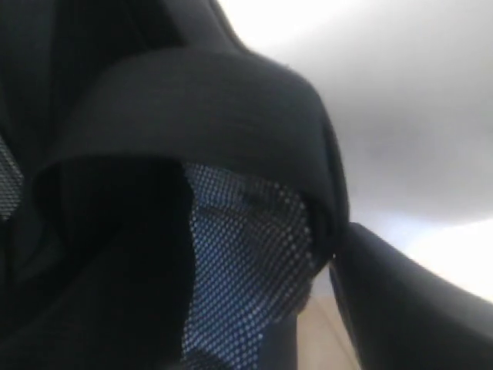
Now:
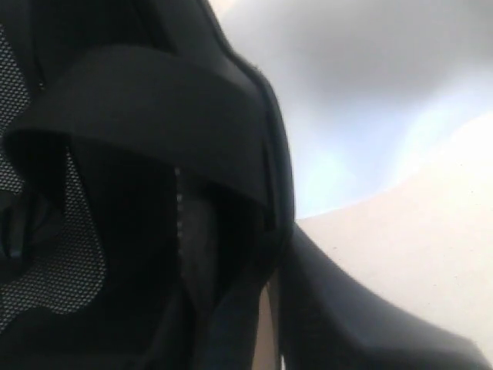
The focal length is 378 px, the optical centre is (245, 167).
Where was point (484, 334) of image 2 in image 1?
out of view
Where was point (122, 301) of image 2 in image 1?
on the gripper
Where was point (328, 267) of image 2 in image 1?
on the gripper
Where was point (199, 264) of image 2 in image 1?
on the gripper
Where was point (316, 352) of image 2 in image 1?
on the gripper
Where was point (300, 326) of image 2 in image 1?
on the gripper
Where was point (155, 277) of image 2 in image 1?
on the gripper
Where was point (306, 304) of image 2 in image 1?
on the gripper
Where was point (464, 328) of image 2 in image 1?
out of view
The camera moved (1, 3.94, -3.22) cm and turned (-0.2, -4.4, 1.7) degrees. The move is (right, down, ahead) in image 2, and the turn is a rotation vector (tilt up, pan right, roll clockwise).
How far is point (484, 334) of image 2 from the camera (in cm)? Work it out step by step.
Same point in image 1: out of view, so can't triangulate
Depth ≈ 26.5 cm
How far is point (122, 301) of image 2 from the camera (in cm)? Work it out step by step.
Same point in image 1: it moves with the camera, so can't triangulate
Depth ≈ 7.1 cm
